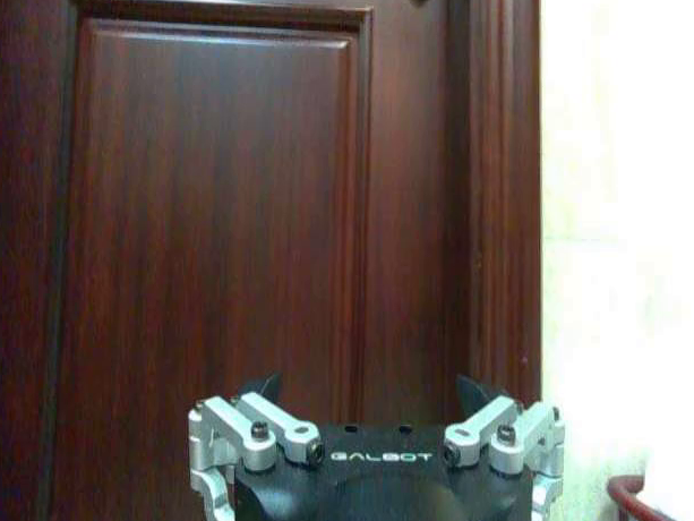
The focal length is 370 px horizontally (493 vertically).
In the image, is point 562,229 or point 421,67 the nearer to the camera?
point 562,229

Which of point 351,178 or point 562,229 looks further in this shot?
point 351,178

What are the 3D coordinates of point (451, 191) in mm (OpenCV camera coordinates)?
(144, -71, 504)

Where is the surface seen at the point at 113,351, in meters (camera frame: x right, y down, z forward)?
(-0.325, 0.095, 0.515)

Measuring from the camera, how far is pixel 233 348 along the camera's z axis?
1.703 feet

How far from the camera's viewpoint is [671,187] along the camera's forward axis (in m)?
0.44

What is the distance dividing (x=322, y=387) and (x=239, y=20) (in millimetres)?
420

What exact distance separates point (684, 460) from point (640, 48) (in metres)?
0.37

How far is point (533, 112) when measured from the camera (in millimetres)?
418

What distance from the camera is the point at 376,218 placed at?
530 millimetres

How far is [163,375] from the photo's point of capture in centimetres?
51.5

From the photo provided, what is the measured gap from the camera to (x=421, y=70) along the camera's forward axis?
1.783 ft

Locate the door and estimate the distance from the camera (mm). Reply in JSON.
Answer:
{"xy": [211, 212], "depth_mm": 528}

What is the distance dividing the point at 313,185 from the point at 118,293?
0.976 ft

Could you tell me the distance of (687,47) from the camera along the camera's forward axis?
449 mm

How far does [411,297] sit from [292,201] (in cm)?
20.0

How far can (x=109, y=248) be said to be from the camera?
52.2 cm
